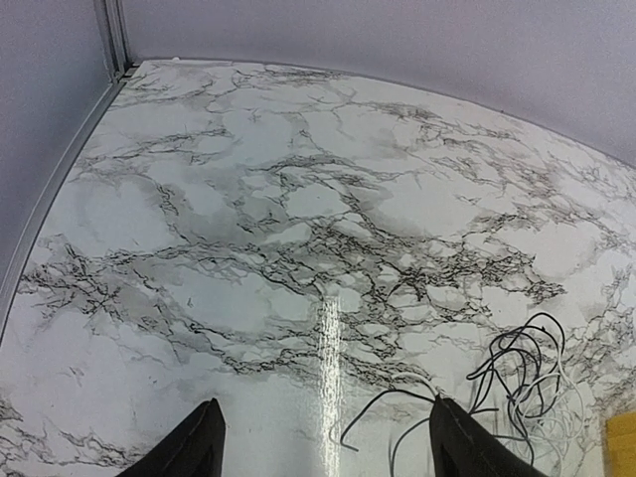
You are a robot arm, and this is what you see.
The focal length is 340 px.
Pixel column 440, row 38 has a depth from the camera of 40.7 cm.
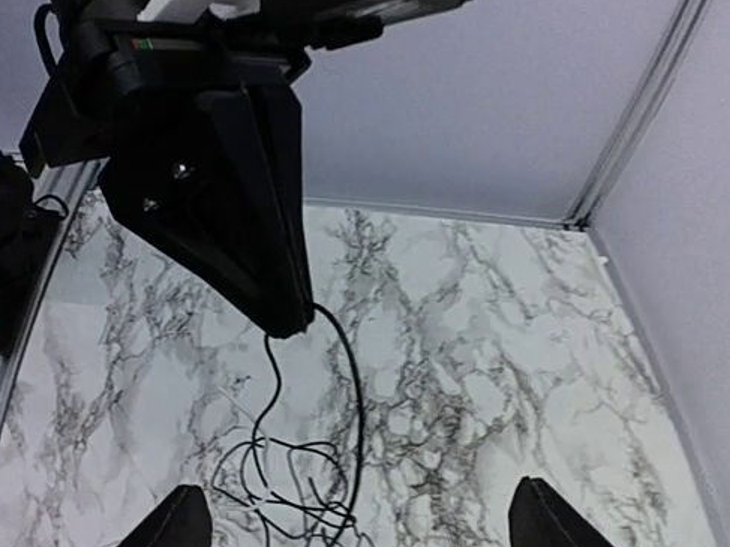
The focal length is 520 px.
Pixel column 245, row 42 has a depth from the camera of 16.2 cm.
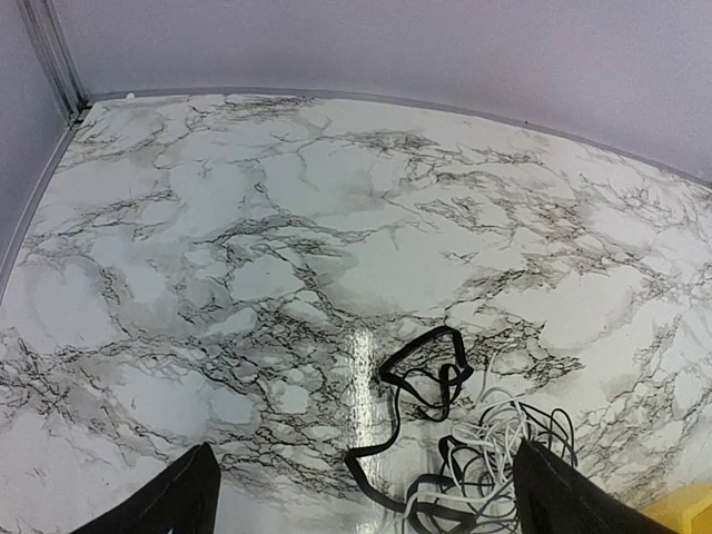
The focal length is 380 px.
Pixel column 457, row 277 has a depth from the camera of 32.1 cm.
